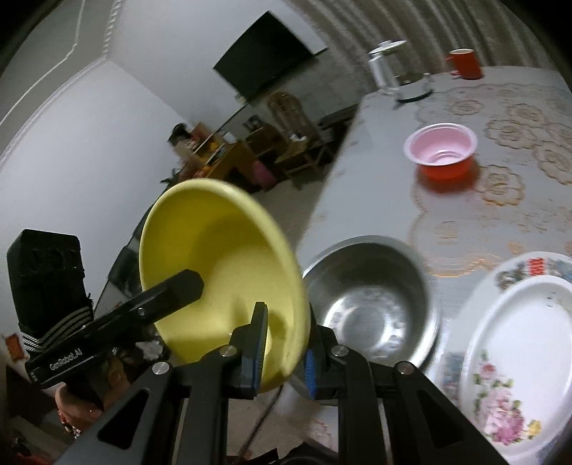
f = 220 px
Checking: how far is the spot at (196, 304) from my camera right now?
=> 15.5 cm
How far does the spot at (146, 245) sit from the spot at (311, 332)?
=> 12.3 cm
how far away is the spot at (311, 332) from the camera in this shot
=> 9.2 cm
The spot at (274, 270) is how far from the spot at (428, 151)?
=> 33.0 cm
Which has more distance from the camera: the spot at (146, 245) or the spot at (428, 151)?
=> the spot at (428, 151)
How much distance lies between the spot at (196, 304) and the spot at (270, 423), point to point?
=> 19.5 cm
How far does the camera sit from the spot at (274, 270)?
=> 13.0 cm
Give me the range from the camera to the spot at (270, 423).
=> 21.5 cm
